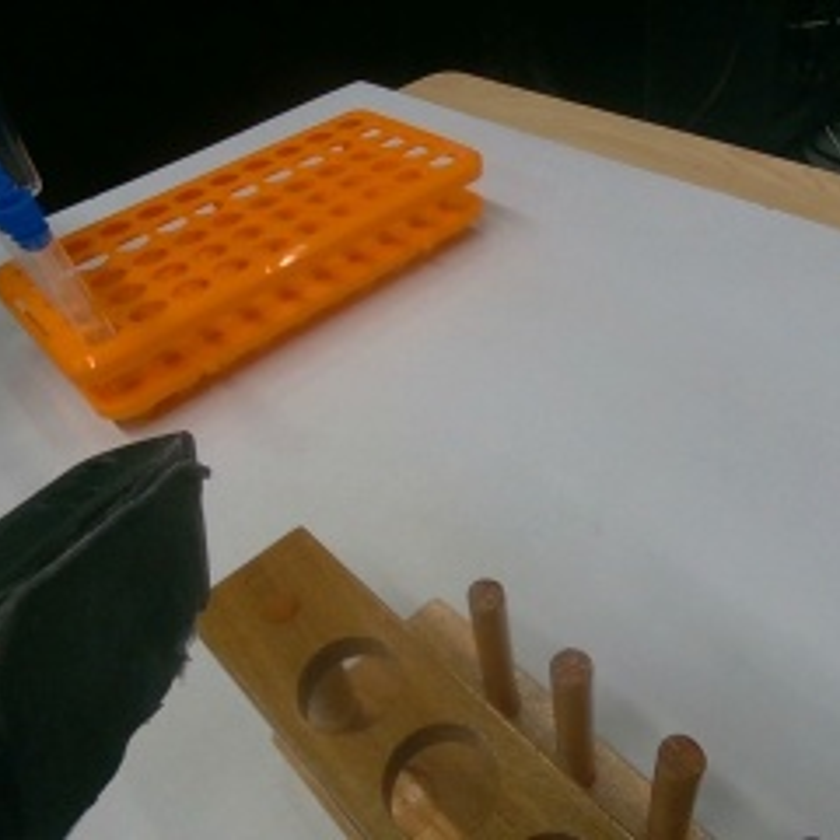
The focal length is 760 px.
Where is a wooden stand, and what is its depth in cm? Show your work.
Pixel: (428, 761)
Endpoints: (213, 652), (696, 783)
Size in pixels = sqrt((696 - 213)^2 + (783 - 652)^2) = 500 px
Real size: about 10.7 cm
Depth = focal length * real size / size in pixels = 760 * 10.7 / 500 = 16.3 cm
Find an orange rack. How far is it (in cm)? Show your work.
Pixel: (225, 260)
Endpoints: (49, 352), (479, 156)
Size in pixels = sqrt((479 - 49)^2 + (352 - 156)^2) = 473 px
Real size: about 23.9 cm
Depth = focal length * real size / size in pixels = 760 * 23.9 / 473 = 38.4 cm
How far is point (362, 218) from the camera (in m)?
0.390
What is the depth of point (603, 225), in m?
0.448
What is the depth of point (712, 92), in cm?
151.8
